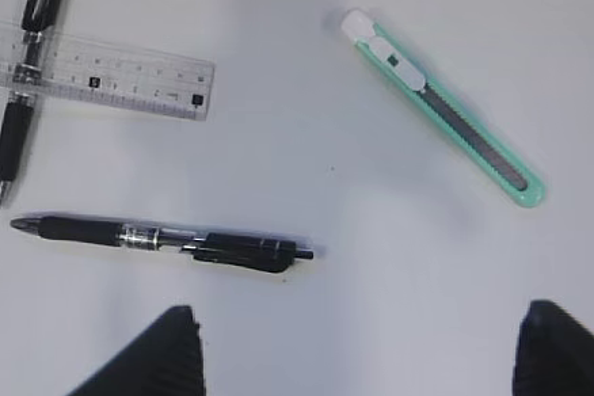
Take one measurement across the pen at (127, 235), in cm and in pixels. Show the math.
Real size: about 14.8 cm
Endpoints: (11, 221), (313, 259)
Size in the image = sqrt((313 - 11)^2 + (259 - 221)^2) = 304 px
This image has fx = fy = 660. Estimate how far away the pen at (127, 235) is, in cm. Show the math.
Distance = focal length * real size / size in the image = 660 * 14.8 / 304 = 32.1 cm
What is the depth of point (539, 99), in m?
0.325
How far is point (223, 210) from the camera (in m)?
0.328
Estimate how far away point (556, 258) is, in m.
0.320
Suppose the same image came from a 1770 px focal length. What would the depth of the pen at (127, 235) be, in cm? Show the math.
Distance = focal length * real size / size in the image = 1770 * 14.8 / 304 = 86.2 cm
